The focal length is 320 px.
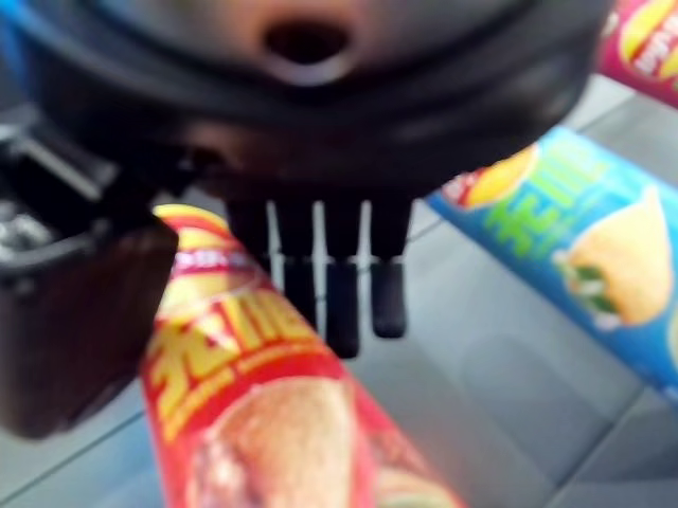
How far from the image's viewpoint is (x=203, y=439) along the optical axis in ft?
0.207

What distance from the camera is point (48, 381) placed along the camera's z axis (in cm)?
6.3

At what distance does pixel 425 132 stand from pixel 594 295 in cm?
11.4

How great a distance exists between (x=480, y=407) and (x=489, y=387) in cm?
1.6

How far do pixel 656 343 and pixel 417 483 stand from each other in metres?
0.110

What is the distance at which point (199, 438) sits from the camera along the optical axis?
0.209ft

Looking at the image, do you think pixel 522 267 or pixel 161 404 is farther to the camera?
pixel 522 267

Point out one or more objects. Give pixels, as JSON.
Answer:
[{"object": "blue chip tube", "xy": [572, 243]}, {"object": "red chip tube", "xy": [266, 424]}]

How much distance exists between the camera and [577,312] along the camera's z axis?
0.131 m

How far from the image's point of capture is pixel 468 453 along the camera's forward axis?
20.7 centimetres

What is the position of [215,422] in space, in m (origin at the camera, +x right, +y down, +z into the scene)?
(-0.024, 0.032, 0.064)

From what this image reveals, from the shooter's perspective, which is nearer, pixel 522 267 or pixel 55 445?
pixel 522 267

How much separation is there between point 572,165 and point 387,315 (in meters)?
0.096

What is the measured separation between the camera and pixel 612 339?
0.406 feet

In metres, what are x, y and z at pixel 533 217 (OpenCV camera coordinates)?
(0.081, -0.020, 0.132)

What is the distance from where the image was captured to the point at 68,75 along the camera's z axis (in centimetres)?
4.5

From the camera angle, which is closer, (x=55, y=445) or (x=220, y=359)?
(x=220, y=359)

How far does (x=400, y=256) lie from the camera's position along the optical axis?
114 millimetres
